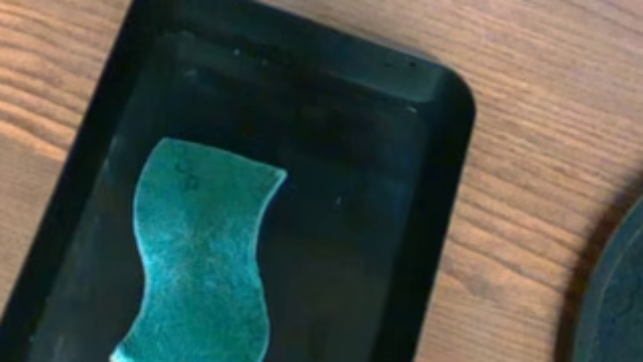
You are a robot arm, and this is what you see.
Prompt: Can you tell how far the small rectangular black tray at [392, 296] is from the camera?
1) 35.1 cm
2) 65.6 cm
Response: 1) 35.1 cm

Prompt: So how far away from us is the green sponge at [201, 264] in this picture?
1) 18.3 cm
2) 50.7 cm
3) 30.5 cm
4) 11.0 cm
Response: 3) 30.5 cm

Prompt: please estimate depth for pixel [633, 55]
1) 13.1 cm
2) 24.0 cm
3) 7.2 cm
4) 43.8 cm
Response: 4) 43.8 cm

